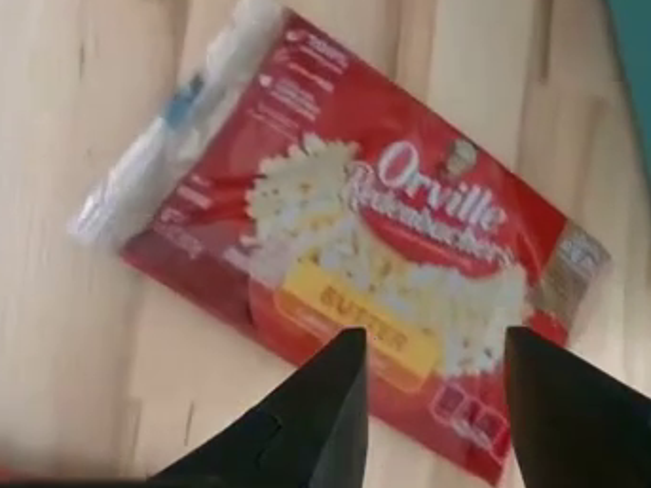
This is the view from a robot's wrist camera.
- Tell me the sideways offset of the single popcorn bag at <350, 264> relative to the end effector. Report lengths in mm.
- left: 23 mm
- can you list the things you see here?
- popcorn packet, wooden surface, black gripper fingers, teal edge
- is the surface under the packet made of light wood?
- yes
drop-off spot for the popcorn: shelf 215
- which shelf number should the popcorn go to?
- 215
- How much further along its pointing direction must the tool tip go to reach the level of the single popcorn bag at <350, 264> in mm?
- 103 mm
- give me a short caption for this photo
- red popcorn packet on a wooden table
